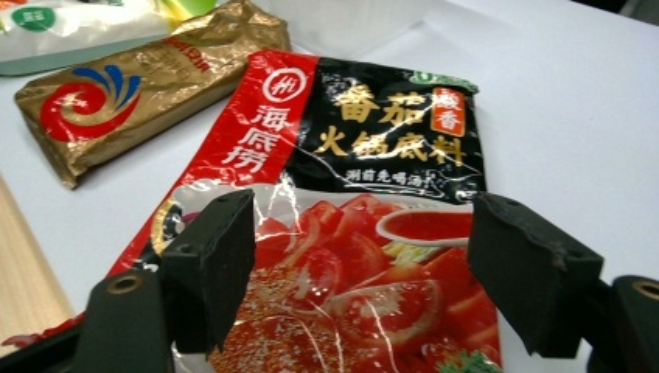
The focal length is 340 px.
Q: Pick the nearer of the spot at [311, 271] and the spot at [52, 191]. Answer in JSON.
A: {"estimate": "spot at [311, 271]"}
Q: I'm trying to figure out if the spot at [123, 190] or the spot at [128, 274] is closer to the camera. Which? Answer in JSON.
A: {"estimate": "spot at [128, 274]"}
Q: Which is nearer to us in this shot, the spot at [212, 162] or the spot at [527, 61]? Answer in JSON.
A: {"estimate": "spot at [212, 162]"}
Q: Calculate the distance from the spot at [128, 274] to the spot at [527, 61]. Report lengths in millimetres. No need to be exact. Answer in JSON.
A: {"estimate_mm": 318}
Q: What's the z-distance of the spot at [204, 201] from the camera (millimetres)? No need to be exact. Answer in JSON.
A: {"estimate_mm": 144}
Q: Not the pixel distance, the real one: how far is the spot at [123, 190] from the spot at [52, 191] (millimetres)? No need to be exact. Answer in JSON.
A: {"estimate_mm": 41}
